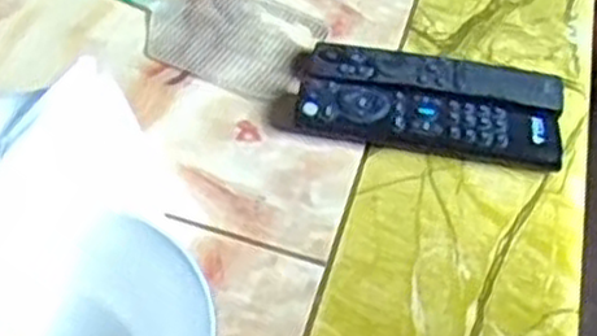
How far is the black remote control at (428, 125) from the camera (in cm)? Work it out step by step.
Edges: (294, 103), (562, 144)
Physical span parallel to the image plane: about 16.7 cm
Span in pixels = sqrt((562 - 294)^2 + (144 - 103)^2) = 271 px
Focal length: about 930 px
Depth = focal length * physical span / span in pixels = 930 * 16.7 / 271 = 57.3 cm
